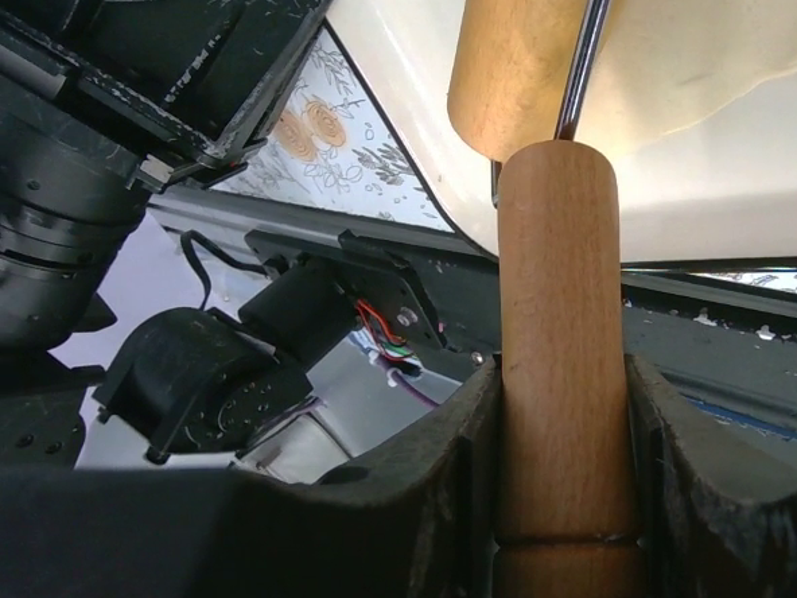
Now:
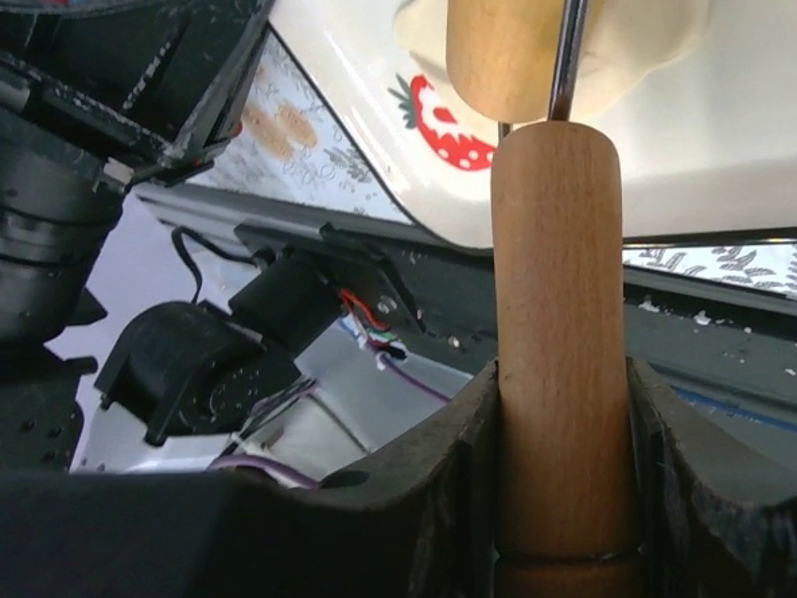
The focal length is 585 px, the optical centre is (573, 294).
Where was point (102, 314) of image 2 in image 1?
[112, 320]
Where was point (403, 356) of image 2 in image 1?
[417, 372]
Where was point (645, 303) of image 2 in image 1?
[701, 317]
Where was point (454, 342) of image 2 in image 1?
[477, 358]
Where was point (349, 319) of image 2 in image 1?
[361, 333]
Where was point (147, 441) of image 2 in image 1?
[148, 458]
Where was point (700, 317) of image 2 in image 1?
[763, 332]
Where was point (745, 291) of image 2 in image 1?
out of view
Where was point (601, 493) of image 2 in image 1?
moved
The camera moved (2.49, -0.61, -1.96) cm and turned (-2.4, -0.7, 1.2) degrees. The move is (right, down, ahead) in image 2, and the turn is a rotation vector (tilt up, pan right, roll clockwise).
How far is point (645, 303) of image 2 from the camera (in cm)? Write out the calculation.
Match in image 1: (701, 317)
Lens distortion: small
Corrected for the turn = (701, 317) rotated by (2.4, 0.7, -1.2) degrees = (709, 290)
Disparity in x = 709 - 645 = 64 px
Pixels from centre = 709 - 573 = 136 px
Depth = (focal length × move right - pixels from centre × move ahead) / disparity = (585 × 2.49 - 136 × (-1.96)) / 64 = (1456.65 - (-266.56)) / 64 = 1723.21 / 64 = 26.9 cm
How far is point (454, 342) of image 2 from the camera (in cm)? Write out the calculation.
Match in image 1: (477, 358)
Lens distortion: small
Corrected for the turn = (477, 358) rotated by (2.4, 0.7, -1.2) degrees = (486, 335)
Disparity in x = 486 - 454 = 32 px
Pixels from centre = 486 - 573 = -87 px
Depth = (focal length × move right - pixels from centre × move ahead) / disparity = (585 × 2.49 - (-87) × (-1.96)) / 32 = (1456.65 - 170.52) / 32 = 1286.13 / 32 = 40.2 cm
